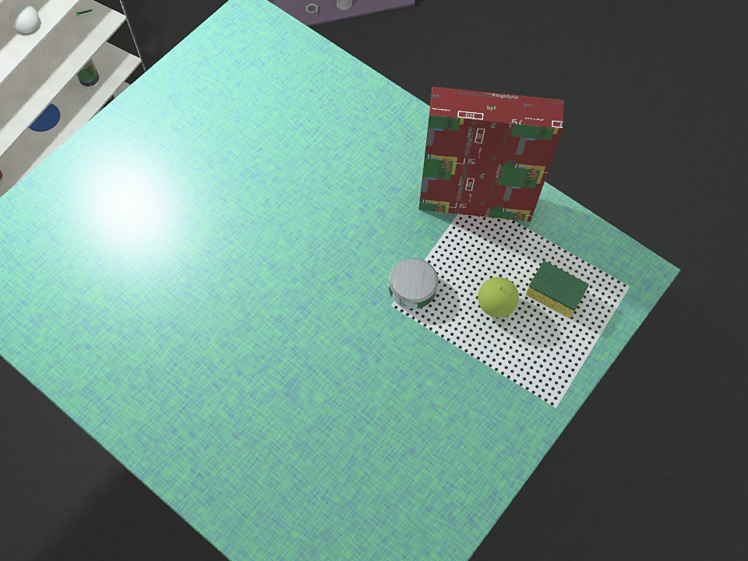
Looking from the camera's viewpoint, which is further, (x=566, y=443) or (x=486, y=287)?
(x=566, y=443)

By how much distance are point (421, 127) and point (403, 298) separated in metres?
0.378

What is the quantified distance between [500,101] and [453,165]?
0.488ft

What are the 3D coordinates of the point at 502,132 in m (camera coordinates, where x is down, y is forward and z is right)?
(-0.229, 1.353, 0.199)

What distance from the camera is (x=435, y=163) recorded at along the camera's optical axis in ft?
4.761

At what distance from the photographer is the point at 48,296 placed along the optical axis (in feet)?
4.968

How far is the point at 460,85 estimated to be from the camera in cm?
274.6

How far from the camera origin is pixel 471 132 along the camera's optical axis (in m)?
1.363

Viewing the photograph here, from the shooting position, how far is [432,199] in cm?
155.6

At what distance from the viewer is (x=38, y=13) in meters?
2.157

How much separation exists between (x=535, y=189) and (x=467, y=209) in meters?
0.141

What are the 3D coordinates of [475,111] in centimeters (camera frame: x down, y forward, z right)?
(-25.9, 133.9, 15.6)

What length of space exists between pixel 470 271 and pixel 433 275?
0.080 meters

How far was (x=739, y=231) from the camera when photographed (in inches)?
99.59

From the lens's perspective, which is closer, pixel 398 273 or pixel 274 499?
pixel 274 499

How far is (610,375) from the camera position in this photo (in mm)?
2337

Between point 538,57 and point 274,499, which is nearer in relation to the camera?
point 274,499
